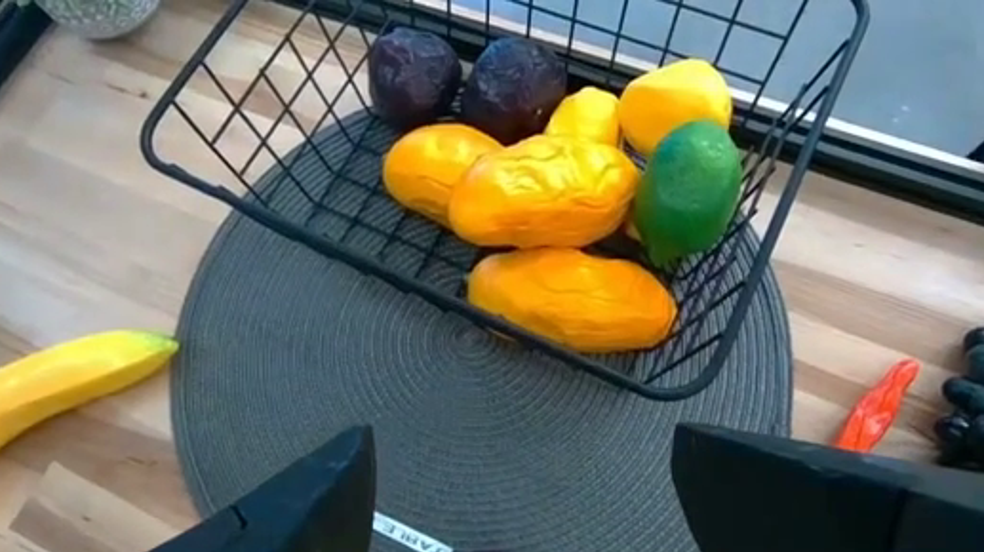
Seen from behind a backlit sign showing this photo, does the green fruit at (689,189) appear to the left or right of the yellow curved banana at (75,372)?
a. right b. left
b
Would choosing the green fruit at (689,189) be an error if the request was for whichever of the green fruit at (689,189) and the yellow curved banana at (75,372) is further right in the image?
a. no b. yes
a
